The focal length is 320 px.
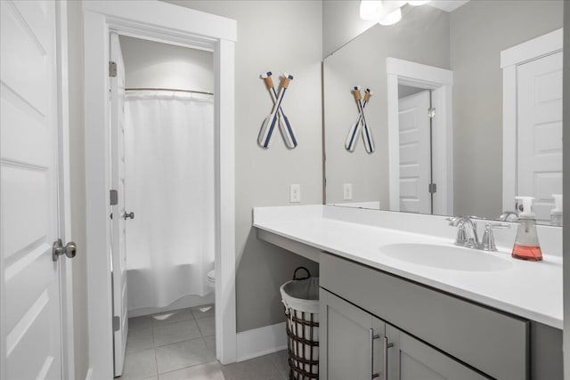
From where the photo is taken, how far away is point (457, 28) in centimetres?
139

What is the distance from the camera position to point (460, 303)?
0.77m

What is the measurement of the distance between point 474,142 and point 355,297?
0.83 metres

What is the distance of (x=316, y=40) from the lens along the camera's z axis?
7.23 ft

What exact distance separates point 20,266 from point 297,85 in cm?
176

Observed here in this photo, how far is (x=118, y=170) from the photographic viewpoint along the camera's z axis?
1820 mm

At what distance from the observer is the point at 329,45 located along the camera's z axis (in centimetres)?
216

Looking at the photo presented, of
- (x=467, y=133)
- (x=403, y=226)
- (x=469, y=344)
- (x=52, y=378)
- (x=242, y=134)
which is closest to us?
(x=469, y=344)

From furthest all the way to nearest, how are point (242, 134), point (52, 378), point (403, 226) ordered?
point (242, 134) → point (403, 226) → point (52, 378)

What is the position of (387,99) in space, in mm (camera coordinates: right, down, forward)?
(579, -511, 1773)

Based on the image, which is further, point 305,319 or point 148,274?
point 148,274

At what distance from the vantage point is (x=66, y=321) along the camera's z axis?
1.20m

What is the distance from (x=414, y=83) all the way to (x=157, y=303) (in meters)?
2.46

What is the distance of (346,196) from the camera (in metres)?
2.05

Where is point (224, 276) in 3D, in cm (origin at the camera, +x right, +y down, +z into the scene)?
(-36, 52, 191)

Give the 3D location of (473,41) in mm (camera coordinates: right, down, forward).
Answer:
(789, -623, 1320)

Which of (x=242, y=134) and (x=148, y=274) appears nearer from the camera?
(x=242, y=134)

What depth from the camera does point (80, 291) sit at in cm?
147

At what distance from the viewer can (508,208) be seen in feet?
4.00

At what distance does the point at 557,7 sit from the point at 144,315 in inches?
121

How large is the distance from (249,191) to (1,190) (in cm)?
132

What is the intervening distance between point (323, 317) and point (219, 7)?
1.79 meters

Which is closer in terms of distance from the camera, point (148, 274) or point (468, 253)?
point (468, 253)
